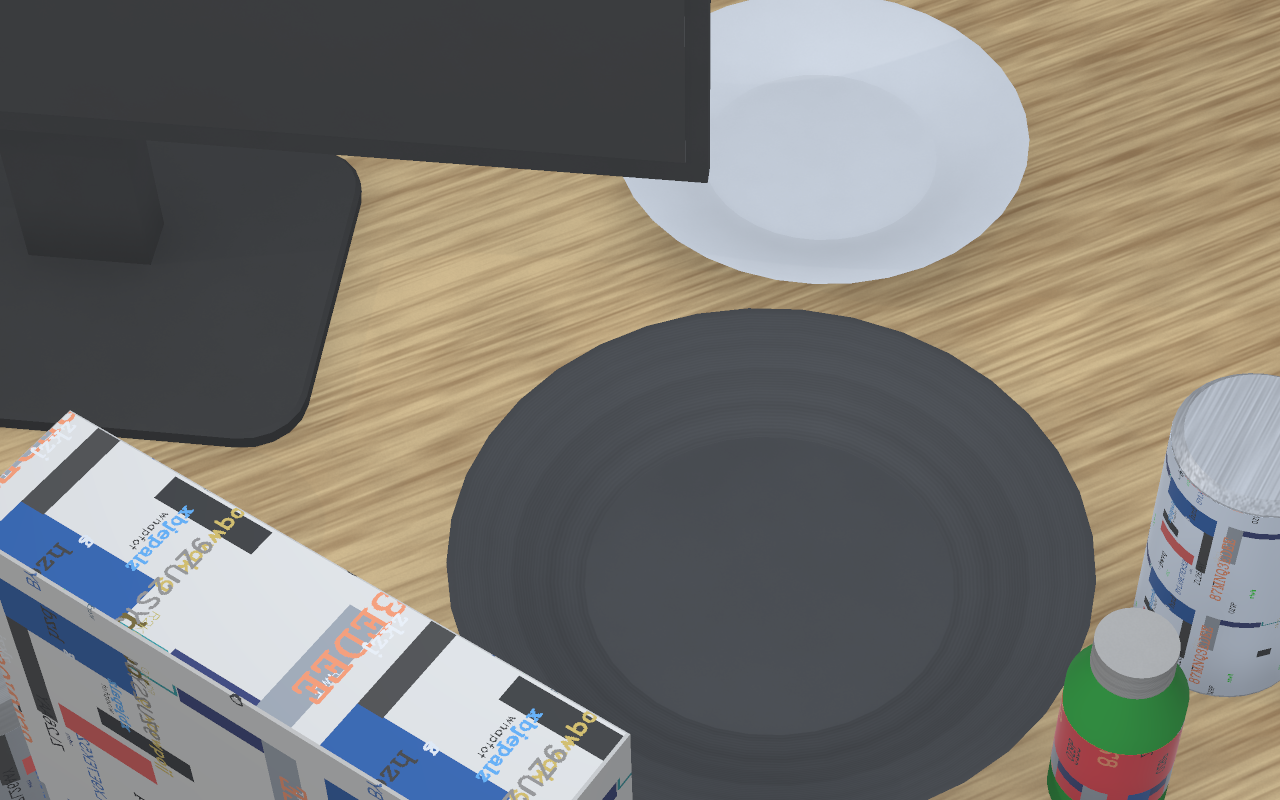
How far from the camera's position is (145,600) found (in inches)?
28.69

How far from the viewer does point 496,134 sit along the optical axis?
1078 millimetres

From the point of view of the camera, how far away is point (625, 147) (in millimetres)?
1075

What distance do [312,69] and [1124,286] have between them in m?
0.367

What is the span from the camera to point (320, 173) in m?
1.215

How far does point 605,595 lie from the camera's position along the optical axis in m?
1.070

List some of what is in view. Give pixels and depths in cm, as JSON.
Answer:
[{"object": "plate", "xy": [844, 143], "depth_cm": 123.0}]

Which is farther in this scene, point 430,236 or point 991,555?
point 430,236

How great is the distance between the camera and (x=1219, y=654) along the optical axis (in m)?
1.014

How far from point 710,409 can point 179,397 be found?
0.730ft

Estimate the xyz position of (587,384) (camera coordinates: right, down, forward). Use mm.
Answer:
(-22, -6, 1119)

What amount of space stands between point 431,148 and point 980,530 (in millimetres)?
269

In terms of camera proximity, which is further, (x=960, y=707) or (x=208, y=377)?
(x=208, y=377)

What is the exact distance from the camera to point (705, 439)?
1119 mm

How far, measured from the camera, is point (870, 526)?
1090 mm

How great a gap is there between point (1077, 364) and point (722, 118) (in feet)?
0.686

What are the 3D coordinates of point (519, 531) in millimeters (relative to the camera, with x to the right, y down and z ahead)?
(-48, 53, 1078)

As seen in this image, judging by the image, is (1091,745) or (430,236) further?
(430,236)
